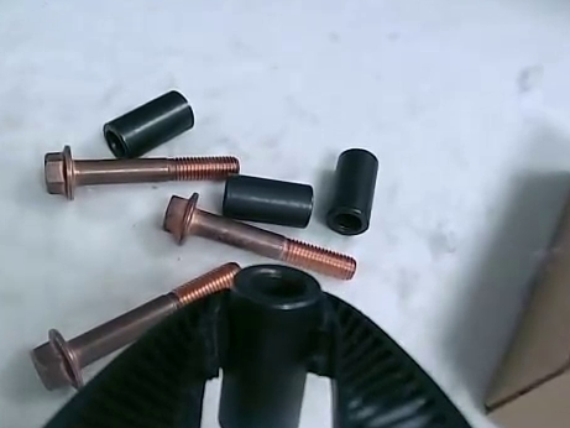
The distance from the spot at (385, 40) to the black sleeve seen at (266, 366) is 0.23 m.
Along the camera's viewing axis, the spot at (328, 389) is 0.19 m out.
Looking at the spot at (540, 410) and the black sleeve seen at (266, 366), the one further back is the spot at (540, 410).
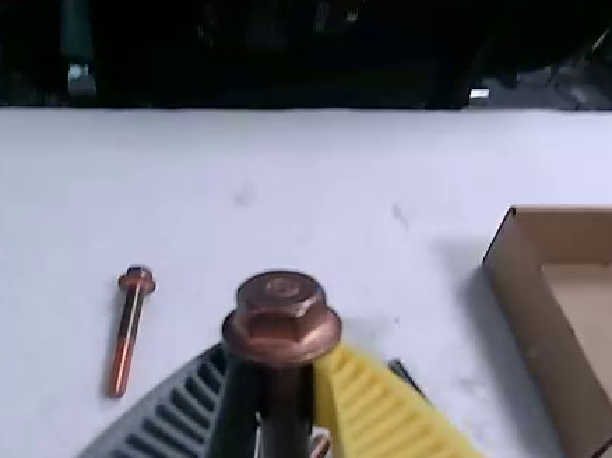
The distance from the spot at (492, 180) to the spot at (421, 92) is 0.28 m.
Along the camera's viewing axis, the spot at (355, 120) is 0.50 m out.
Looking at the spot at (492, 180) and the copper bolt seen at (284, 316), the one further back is the spot at (492, 180).
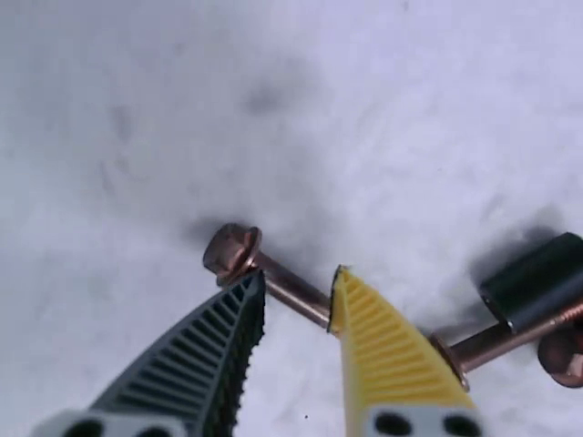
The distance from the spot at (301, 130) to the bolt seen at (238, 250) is 0.04 m.
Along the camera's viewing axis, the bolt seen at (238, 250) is 0.12 m out.
